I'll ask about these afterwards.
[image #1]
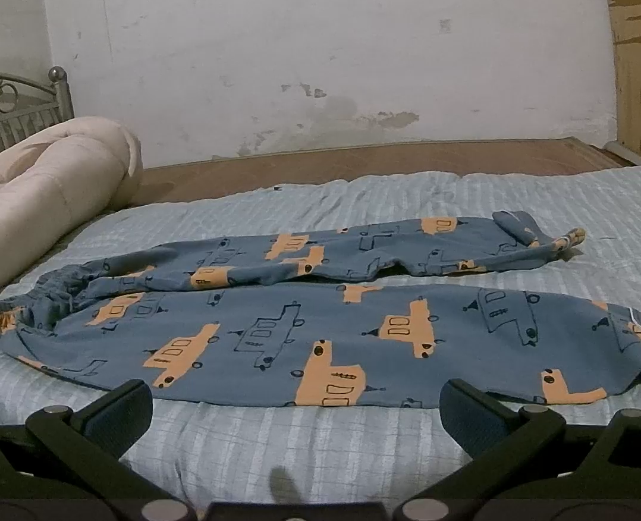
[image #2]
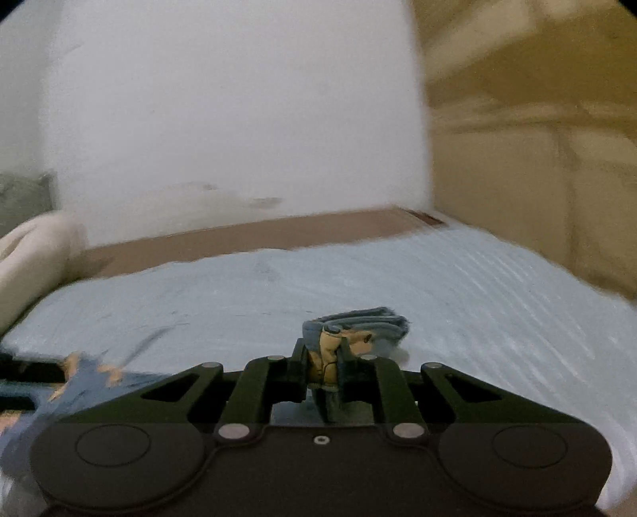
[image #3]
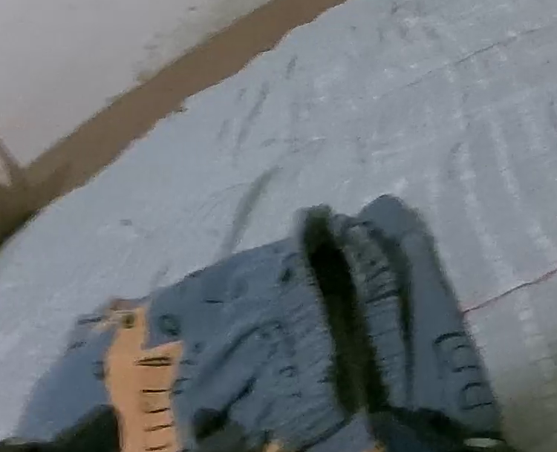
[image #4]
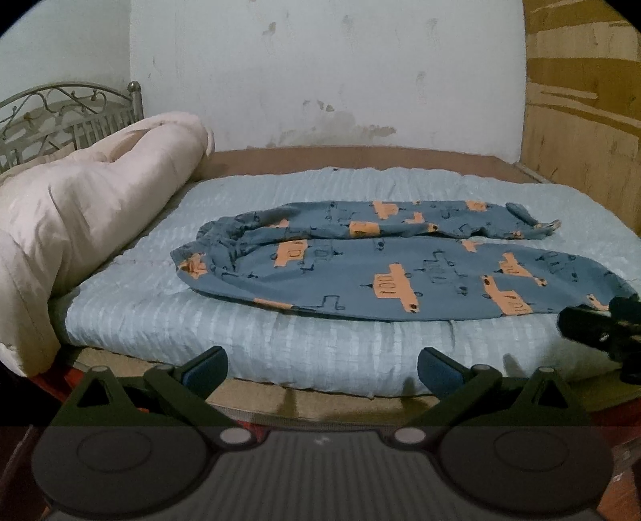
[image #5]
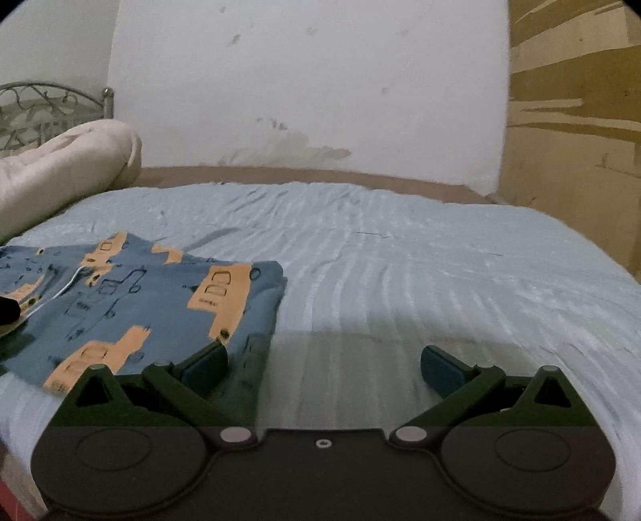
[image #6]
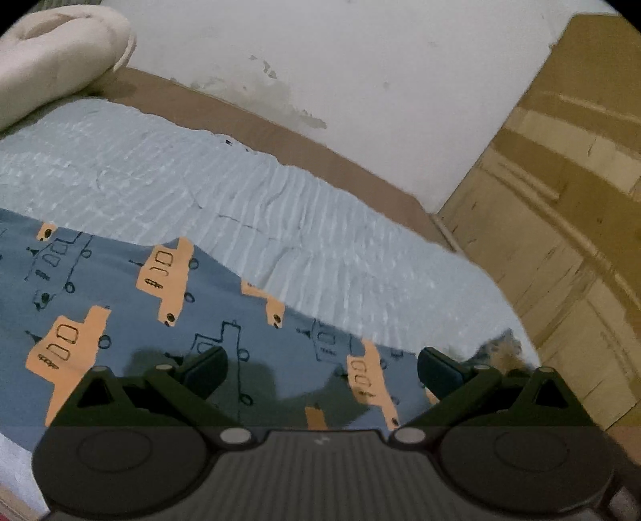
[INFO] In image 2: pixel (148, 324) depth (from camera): 16.2 inches
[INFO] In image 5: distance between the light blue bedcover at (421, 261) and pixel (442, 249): 2.3 inches
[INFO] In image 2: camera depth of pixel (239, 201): 55.8 inches
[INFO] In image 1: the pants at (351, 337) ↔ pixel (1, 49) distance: 78.4 inches
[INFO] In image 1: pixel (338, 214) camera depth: 25.9 inches
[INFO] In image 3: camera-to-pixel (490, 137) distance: 10.7 inches
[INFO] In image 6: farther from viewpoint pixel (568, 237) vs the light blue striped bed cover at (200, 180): pixel (568, 237)
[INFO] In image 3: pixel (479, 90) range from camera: 12.3 inches
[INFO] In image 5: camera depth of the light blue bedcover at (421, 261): 12.4 inches
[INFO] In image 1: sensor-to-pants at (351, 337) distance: 13.3 inches
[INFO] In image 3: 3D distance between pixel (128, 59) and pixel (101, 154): 20.5 inches
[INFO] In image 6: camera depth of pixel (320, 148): 49.1 inches
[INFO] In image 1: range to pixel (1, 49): 54.8 inches
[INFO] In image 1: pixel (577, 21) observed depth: 47.0 inches
